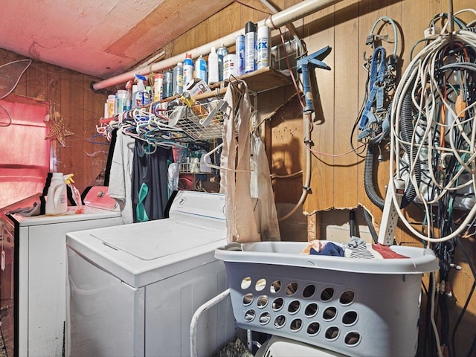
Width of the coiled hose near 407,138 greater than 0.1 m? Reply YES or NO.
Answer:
YES
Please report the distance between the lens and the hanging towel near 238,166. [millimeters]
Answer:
1371 mm
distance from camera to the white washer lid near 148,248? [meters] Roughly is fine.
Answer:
1.28 m
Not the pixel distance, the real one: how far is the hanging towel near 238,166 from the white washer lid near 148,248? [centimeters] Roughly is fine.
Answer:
53 cm
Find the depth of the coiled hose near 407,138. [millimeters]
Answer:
1128 mm
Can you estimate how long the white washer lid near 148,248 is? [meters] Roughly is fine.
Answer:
0.68 m
